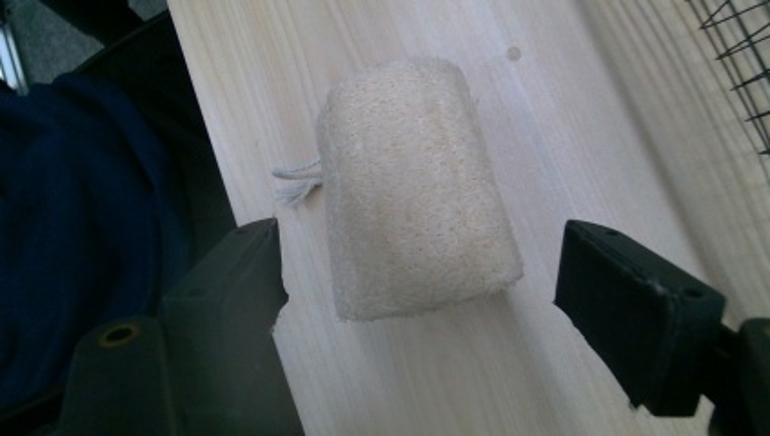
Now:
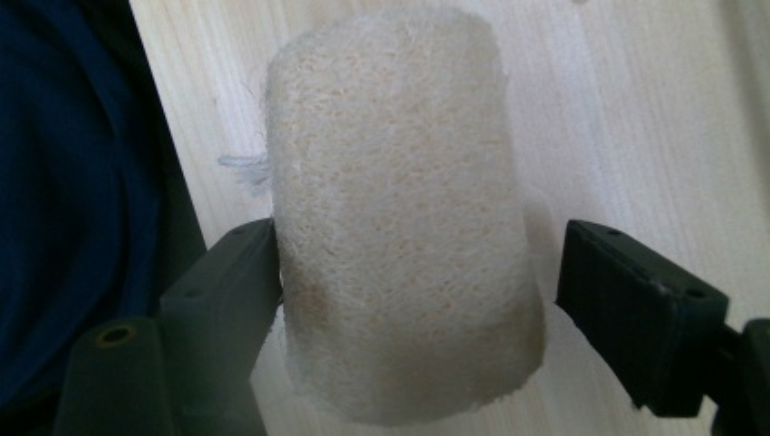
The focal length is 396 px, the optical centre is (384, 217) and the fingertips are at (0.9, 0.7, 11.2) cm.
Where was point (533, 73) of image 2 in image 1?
[489, 106]
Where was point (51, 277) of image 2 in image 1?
[93, 311]
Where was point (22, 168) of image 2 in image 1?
[76, 217]
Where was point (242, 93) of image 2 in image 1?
[278, 136]
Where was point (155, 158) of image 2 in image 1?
[186, 209]
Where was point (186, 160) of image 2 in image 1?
[231, 189]
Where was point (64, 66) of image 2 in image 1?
[113, 137]
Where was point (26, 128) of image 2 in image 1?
[81, 185]
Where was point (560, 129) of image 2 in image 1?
[513, 142]
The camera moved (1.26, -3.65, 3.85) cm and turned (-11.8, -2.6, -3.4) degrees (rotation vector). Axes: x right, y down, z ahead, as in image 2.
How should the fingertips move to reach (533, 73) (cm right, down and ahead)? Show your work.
Same point in image 1: (489, 106)
Lens distortion: small
Without the rotation = (489, 106) rotated by (11.8, 2.6, 3.4) degrees = (528, 17)
Disparity in y = 17 - 73 = -56 px
Pixels from centre = 17 - 217 = -200 px
Depth = (focal length × move down - pixels from centre × move ahead) / disparity = (396 × (-3.65) - (-200) × 3.85) / (-56) = (-1445.4 - (-770)) / (-56) = -675.4 / (-56) = 12.1 cm
Right of the camera = (x - centre x) × depth / focal length = (533 - 384) × 12.1 / 396 = 4.6 cm
Down from the camera = (y - centre y) × depth / focal length = (73 - 217) × 12.1 / 396 = -4.4 cm
Offset = (right, down, depth) - fingertips = (4.6, -4.4, 12.1) - (0.9, 0.7, 11.2) = (3.7, -5.1, 0.9) cm
Between the fingers? no
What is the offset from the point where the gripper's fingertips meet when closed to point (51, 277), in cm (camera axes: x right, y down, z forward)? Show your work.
Same point in image 1: (93, 311)
Lens distortion: small
Without the rotation = (93, 311) rotated by (11.8, 2.6, 3.4) degrees = (123, 210)
Disparity in x = 123 - 51 = 72 px
Pixels from centre = 123 - 384 = -261 px
Depth = (focal length × move right - pixels from centre × move ahead) / disparity = (396 × 1.26 - (-261) × 3.85) / 72 = (498.96 - (-1004.85)) / 72 = 1503.81 / 72 = 20.9 cm
Right of the camera ≈ -17.8 cm
Down from the camera ≈ 3.2 cm
Offset = (right, down, depth) - fingertips = (-17.8, 3.2, 20.9) - (0.9, 0.7, 11.2) = (-18.7, 2.5, 9.7) cm
Between the fingers? no
